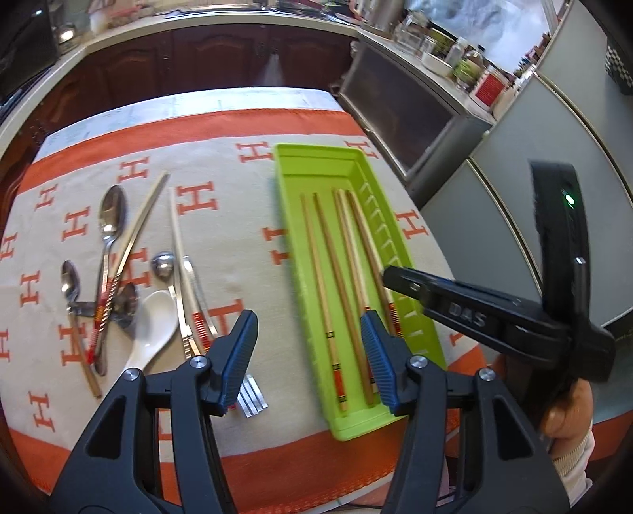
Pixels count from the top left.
<question>From this vantage point, how far off is the table @ column 198, row 99? Tell me briefly.</question>
<answer>I'd estimate 359mm.</answer>
<question>How distant is point column 434, row 206 from the table @ column 198, row 99? Tell me briefly.</question>
<answer>Looks like 688mm.</answer>
<question>Tell me by how much the grey cabinet @ column 495, row 197 is farther from the camera than the white ceramic spoon @ column 152, row 328. Tell me briefly.</question>
<answer>It's 298mm deeper.</answer>
<question>Taking depth into account, what's the distance between the lime green tray @ column 316, row 166 and point column 360, row 360? Tell me briefly.</question>
<answer>About 234mm apart.</answer>
<question>Does the gap between the lens and the lime green tray @ column 316, row 166 exceed 500mm? Write 1 for yes and 0 for no.</question>
<answer>0</answer>
<question>delta depth point column 305, row 72 vs point column 360, row 360? Tell me briefly.</question>
<answer>Point column 305, row 72 sits 631mm further back.</answer>
